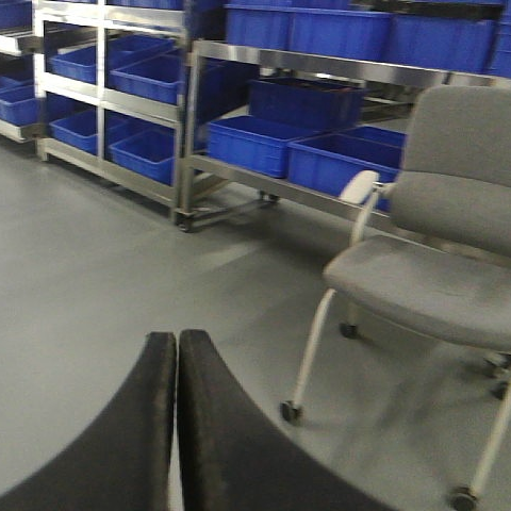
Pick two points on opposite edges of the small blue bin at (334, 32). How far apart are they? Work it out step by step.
Real span ~ 34.1 cm
Endpoints: (292, 29), (385, 37)
Span in the image = sqrt((385 - 292)**2 + (37 - 29)**2) = 93 px
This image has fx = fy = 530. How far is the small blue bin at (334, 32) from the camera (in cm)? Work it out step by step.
Depth = focal length * real span / span in the image = 530 * 34.1 / 93 = 194.3 cm
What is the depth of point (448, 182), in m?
1.52
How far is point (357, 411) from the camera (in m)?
1.52
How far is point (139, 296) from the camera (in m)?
2.01
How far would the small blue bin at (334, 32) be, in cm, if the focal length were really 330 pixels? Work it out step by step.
Depth = focal length * real span / span in the image = 330 * 34.1 / 93 = 121.0 cm
